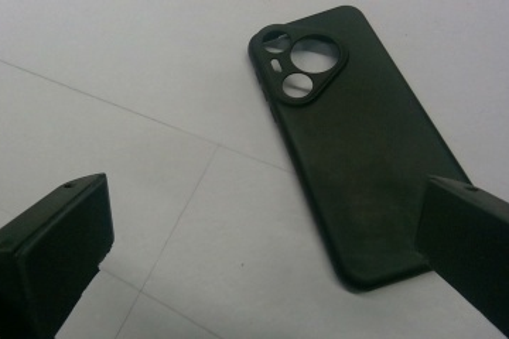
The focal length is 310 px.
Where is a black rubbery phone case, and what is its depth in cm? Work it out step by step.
Position in the image: (366, 149)
Edge pixels: (296, 169), (427, 116)
Apparent size = √((427 - 296)² + (169 - 116)²) = 141 px
Physical size ≈ 7.6 cm
Distance from the camera = focal length · physical size / apparent size = 310 · 7.6 / 141 = 16.7 cm
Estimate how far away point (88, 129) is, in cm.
20.5
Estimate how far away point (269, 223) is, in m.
0.165
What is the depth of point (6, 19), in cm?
25.6
